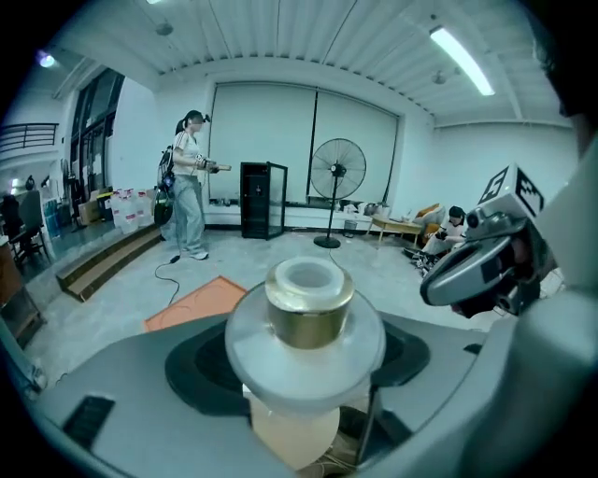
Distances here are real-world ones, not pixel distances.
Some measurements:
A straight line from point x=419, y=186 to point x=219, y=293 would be 3.8 m long.
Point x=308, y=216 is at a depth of 2.4 m.
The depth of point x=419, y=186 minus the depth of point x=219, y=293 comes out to 2.1 m.
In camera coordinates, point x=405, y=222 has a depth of 2.1 m.
